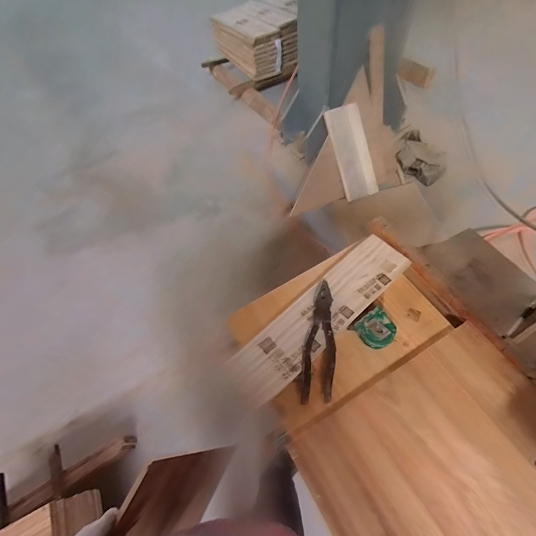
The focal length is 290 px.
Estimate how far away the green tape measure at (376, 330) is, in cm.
48.4
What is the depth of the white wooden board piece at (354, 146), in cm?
121.1
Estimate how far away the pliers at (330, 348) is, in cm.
48.1
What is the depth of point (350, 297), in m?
0.501
